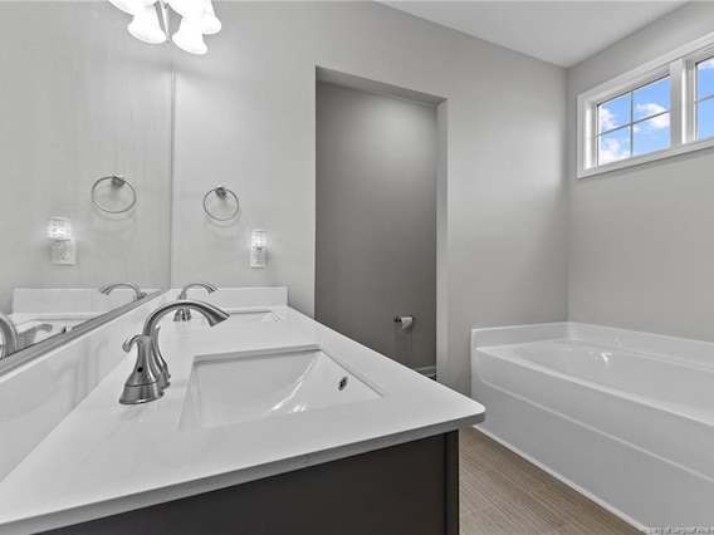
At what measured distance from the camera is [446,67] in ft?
8.02

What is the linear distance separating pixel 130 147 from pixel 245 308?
989 mm

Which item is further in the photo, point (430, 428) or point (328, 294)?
point (328, 294)

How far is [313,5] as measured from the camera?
2.06m

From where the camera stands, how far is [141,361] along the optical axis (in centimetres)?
62

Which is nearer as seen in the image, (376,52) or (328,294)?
(376,52)

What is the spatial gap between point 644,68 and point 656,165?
70 centimetres

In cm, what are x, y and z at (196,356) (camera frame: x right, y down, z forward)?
(-40, 22, 89)

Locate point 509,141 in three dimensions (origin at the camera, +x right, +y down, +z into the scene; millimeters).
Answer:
(1187, -979, 2642)

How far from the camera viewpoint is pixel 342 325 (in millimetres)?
2928

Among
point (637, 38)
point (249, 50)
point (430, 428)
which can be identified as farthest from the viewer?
point (637, 38)

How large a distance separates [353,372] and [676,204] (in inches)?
102

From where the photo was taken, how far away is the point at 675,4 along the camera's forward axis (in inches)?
84.3

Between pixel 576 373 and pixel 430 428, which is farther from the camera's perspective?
pixel 576 373

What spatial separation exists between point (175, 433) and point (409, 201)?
295cm

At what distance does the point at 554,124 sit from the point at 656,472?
2553 mm

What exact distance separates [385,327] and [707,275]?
86.6 inches

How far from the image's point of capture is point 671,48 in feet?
7.22

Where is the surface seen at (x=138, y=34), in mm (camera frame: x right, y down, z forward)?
(-655, -703, 1077)

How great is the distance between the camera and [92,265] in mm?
654

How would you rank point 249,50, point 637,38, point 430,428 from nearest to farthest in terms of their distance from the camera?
point 430,428, point 249,50, point 637,38

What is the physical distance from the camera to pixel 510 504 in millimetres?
1544

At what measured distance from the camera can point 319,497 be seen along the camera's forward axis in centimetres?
46
